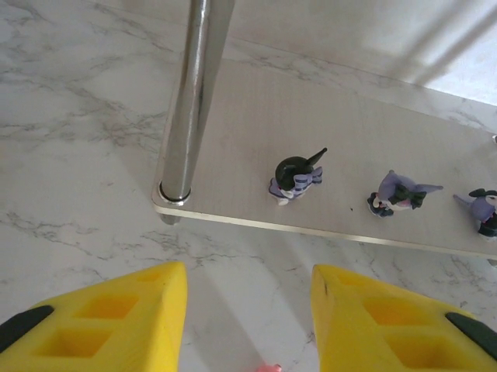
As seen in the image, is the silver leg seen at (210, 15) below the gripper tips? no
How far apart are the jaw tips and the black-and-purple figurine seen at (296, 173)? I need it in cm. about 17.1 cm
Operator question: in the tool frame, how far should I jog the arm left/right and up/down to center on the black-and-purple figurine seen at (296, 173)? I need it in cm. 3.7 cm right and 4.6 cm down
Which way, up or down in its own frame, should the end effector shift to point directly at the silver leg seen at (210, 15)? up
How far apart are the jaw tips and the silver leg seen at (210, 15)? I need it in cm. about 9.6 cm
